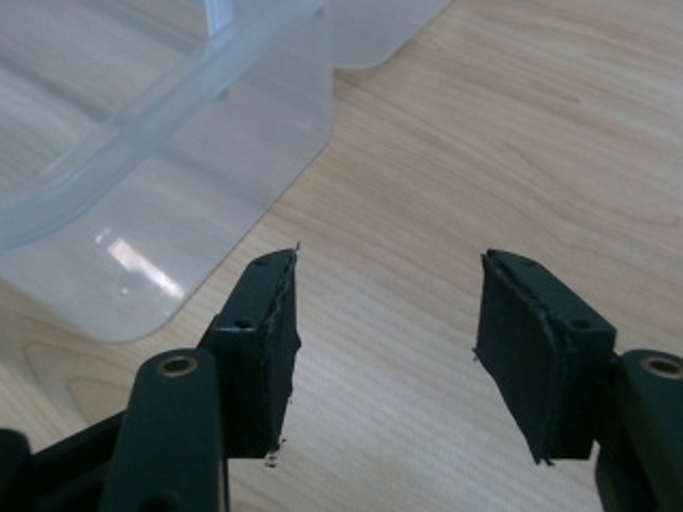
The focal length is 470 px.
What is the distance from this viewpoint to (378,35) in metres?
0.313

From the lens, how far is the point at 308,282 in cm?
21.9

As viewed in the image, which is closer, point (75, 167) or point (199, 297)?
point (75, 167)

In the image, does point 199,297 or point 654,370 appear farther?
point 199,297

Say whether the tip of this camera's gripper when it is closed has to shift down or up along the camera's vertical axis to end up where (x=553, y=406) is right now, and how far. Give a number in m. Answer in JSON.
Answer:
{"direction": "down", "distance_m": 0.018}

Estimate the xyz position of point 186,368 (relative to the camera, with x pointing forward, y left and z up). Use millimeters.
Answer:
(70, 23, -17)

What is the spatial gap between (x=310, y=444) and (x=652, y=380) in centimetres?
14.4

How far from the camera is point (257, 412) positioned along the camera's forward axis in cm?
7.6

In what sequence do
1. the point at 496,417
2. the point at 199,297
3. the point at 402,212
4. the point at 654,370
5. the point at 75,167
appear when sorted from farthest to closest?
the point at 402,212
the point at 199,297
the point at 496,417
the point at 75,167
the point at 654,370

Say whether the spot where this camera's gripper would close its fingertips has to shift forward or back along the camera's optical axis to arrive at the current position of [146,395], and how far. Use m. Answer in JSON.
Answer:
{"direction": "back", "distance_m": 0.049}

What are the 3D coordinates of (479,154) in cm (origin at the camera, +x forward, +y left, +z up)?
(26.0, -7.8, 5.7)

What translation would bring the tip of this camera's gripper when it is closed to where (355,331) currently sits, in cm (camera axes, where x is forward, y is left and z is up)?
(9.5, 0.4, -2.7)

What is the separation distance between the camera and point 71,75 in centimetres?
28.9

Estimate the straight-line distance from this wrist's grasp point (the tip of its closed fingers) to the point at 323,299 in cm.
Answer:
10.5

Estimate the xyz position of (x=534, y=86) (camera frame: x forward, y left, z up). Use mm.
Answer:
(289, -122, 107)

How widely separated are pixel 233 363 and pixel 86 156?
0.292 ft

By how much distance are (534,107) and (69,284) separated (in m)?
0.273

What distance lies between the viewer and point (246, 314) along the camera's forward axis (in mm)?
77

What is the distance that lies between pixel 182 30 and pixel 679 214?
0.322 meters

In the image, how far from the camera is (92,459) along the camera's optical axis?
0.064 metres

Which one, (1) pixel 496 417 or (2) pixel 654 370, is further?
(1) pixel 496 417

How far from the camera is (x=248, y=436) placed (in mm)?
77

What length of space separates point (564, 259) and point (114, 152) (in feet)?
0.657

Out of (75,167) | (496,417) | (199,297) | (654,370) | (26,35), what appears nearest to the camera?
(654,370)

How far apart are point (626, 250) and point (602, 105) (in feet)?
0.345

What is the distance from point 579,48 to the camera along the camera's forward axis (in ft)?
1.011

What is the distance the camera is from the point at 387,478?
0.177 m
